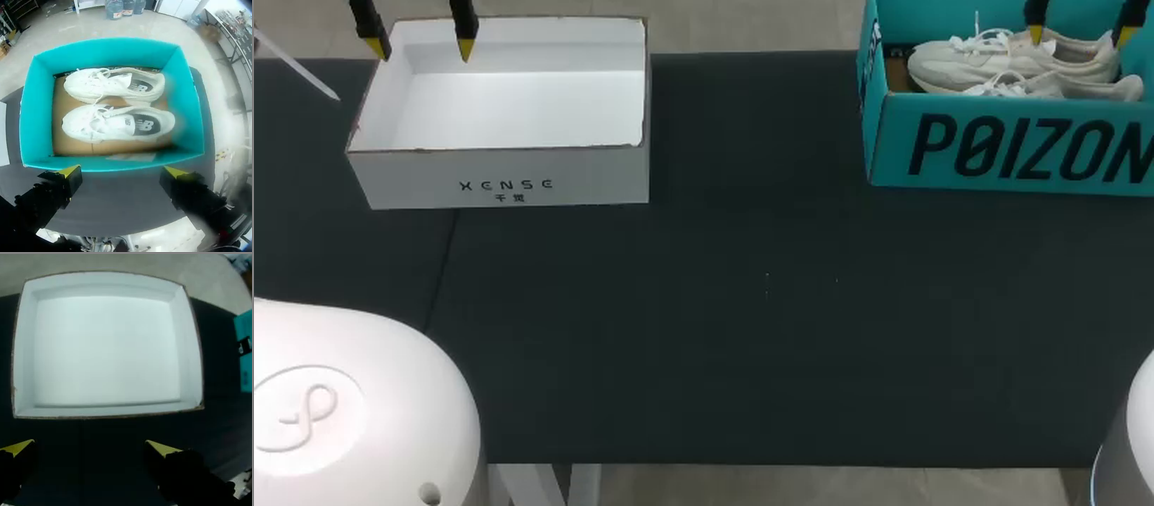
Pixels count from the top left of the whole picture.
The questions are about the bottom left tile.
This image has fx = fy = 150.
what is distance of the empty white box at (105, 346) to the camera Around 13.7 in.
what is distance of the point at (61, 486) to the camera Around 12.1 in.
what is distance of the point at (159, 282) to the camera Around 11.9 in.
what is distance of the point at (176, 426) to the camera Around 15.1 in.
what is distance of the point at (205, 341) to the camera Around 16.7 in.
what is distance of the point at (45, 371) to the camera Around 12.4 in.
